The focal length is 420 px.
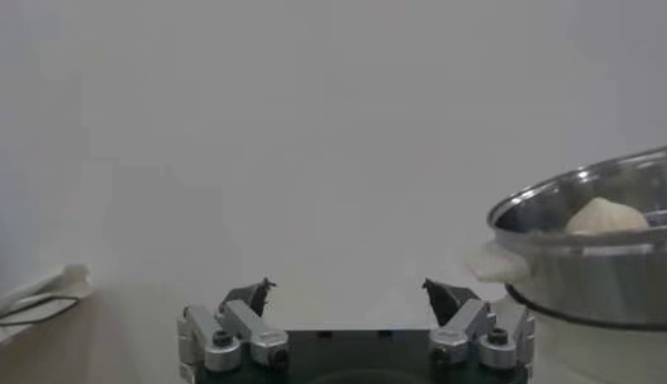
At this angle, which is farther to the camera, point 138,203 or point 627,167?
point 138,203

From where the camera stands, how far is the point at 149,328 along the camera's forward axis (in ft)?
2.31

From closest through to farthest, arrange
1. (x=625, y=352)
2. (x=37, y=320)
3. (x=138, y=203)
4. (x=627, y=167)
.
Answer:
(x=625, y=352)
(x=627, y=167)
(x=37, y=320)
(x=138, y=203)

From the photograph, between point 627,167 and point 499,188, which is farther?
point 499,188

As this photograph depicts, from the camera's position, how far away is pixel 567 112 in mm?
663

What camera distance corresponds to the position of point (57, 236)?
696 millimetres

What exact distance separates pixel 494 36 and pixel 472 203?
0.26 metres

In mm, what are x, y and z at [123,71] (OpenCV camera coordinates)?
(-340, -194, 666)

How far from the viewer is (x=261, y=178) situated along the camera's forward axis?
0.67 meters

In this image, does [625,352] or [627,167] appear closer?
[625,352]

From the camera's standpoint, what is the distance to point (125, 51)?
0.66 metres

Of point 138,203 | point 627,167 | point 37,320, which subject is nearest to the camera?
point 627,167

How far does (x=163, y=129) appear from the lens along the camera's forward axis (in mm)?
672

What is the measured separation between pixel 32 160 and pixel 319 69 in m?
0.51

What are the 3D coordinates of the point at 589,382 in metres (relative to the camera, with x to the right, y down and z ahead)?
(0.208, 0.154, 0.339)

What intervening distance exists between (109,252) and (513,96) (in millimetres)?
707

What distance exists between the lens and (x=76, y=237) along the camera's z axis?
0.69m

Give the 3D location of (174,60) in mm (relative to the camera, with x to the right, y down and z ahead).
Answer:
(-255, -210, 661)

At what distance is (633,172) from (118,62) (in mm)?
741

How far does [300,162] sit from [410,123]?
18.4 cm

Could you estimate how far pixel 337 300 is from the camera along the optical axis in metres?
0.69

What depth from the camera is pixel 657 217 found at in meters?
0.47

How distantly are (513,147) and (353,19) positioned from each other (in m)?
0.32
